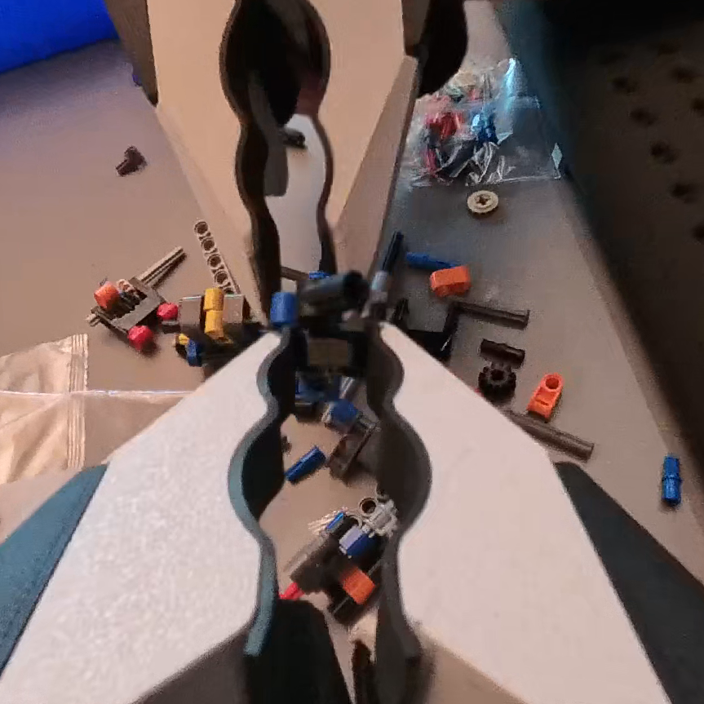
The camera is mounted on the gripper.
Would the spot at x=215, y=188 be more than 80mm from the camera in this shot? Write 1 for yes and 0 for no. 1
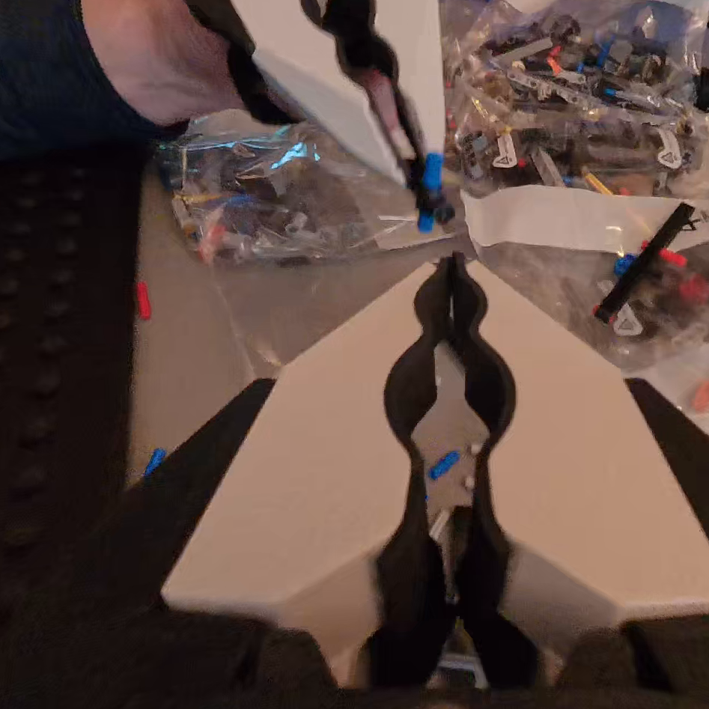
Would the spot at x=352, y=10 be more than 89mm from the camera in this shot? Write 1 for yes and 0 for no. 1
